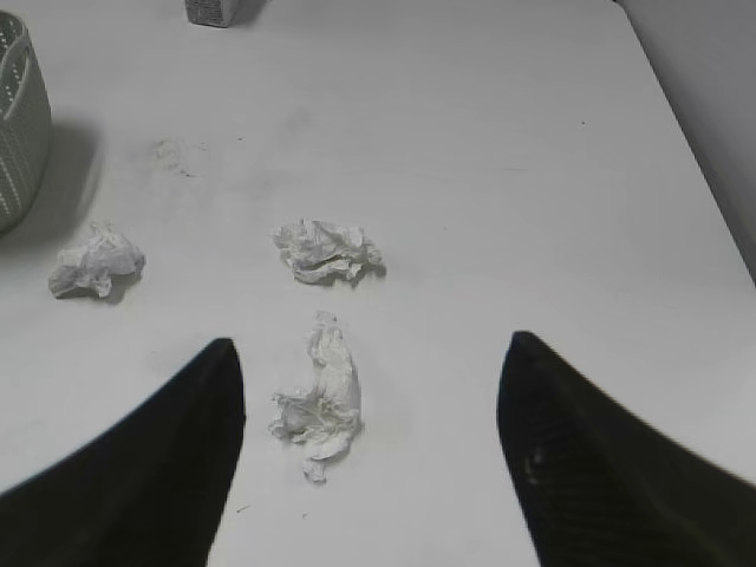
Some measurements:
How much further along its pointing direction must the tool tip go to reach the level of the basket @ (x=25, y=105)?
About 26.8 cm
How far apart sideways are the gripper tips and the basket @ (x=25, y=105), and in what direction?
20.7 cm to the left
